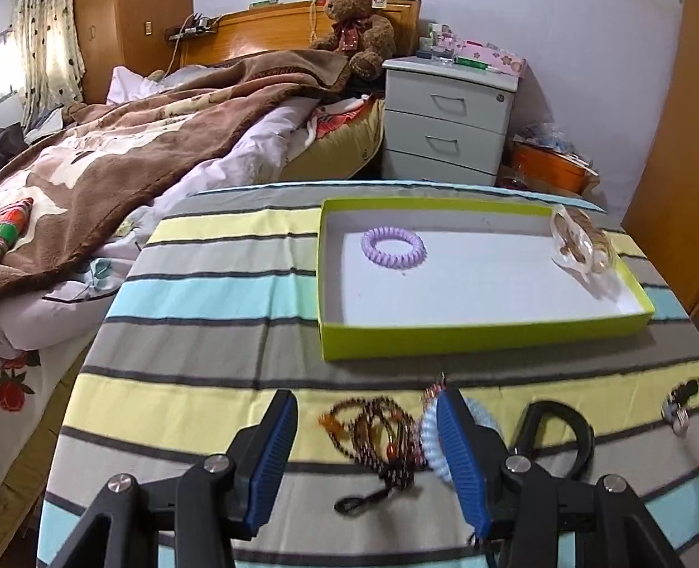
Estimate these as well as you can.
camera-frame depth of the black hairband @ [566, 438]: 7 inches
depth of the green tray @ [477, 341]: 8 inches
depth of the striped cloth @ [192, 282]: 11 inches
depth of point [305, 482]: 6 inches
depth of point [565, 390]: 8 inches
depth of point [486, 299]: 10 inches
